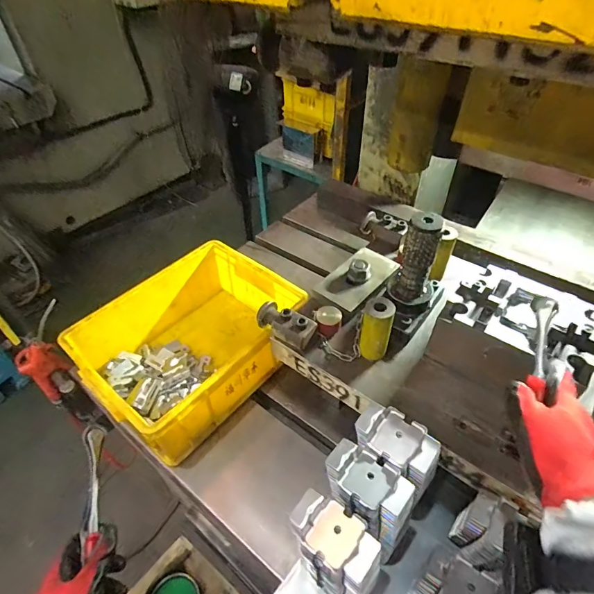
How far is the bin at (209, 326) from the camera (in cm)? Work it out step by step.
Edge pixels: (114, 421), (269, 269)
True size ≈ 38.4 cm
Apparent size = √((269 − 114)² + (421 − 269)²) = 217 px
Focal length ≈ 390 px
Depth = focal length × true size ÷ apparent size = 390 × 38.4 ÷ 217 = 69.0 cm
